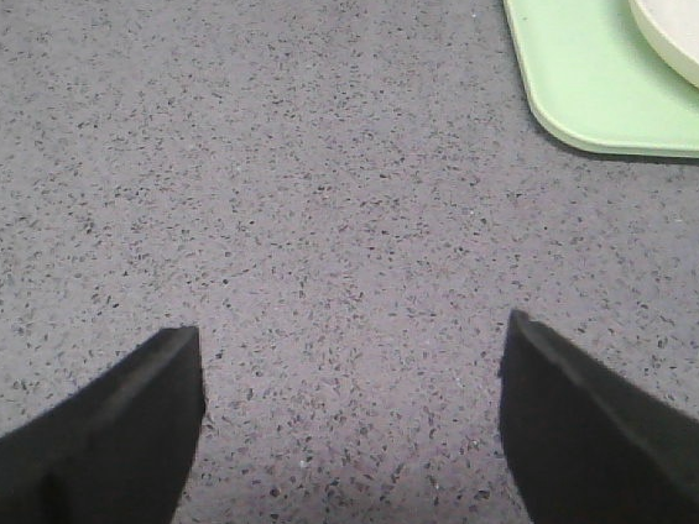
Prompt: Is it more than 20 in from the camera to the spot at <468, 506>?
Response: No

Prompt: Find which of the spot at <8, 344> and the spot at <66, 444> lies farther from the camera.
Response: spot at <8, 344>

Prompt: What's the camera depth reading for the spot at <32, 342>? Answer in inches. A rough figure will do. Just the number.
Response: 9

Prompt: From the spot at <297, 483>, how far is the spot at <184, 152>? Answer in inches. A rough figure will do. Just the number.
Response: 6

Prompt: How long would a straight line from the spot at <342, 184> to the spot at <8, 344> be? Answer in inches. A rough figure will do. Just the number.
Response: 6

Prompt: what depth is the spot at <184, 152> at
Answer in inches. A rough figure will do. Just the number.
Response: 11

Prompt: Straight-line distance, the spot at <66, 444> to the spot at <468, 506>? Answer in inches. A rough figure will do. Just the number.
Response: 7

